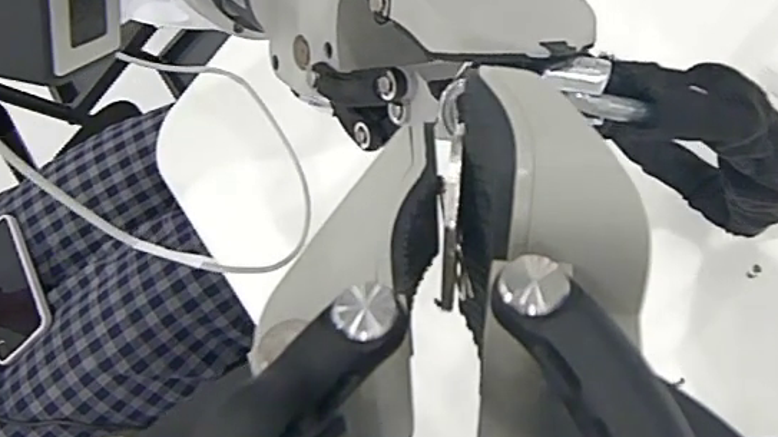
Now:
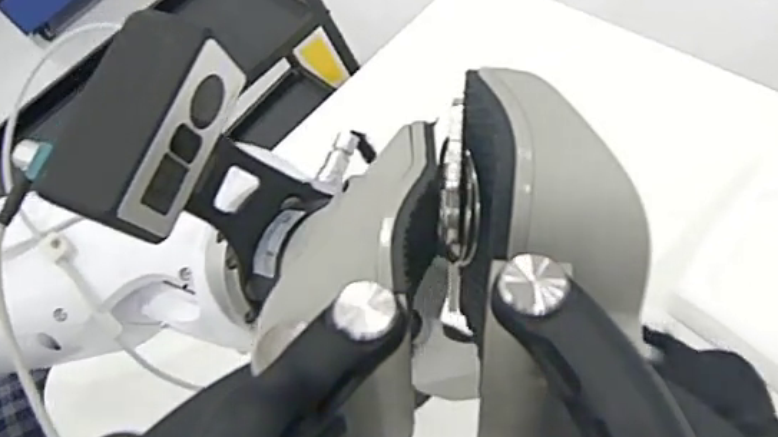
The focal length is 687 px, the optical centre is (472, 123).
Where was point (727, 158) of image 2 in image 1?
out of view
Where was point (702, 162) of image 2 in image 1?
out of view
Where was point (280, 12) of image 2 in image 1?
out of view
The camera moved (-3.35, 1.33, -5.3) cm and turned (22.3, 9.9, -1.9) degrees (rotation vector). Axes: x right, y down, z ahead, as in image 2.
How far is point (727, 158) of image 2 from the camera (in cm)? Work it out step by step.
In image 1: out of view, so can't triangulate
Estimated depth: about 54.3 cm
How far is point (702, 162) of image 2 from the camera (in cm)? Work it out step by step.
In image 1: out of view, so can't triangulate
Estimated depth: about 54.8 cm
